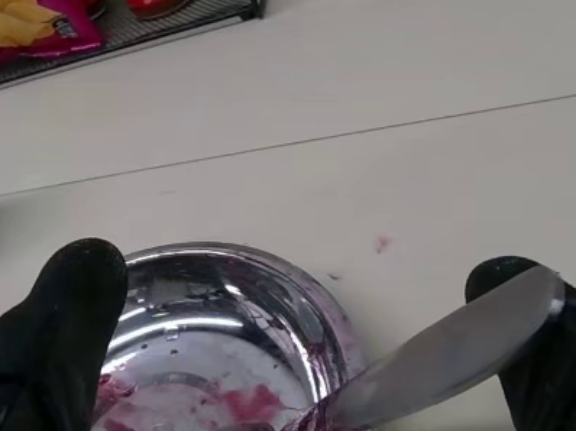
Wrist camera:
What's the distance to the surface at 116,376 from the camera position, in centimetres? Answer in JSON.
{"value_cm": 18.3}
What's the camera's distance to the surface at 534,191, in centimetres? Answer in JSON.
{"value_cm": 20.7}
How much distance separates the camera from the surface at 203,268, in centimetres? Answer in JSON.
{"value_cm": 18.9}
